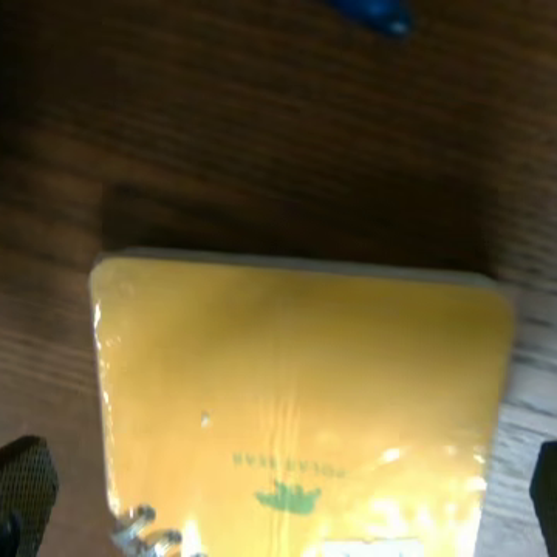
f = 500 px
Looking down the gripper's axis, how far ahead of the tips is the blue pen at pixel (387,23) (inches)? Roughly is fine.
about 1 inch

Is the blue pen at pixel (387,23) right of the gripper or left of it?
right

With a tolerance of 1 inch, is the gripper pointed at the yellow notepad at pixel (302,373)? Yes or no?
yes

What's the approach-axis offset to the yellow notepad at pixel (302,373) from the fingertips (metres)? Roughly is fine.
about 0.01 metres

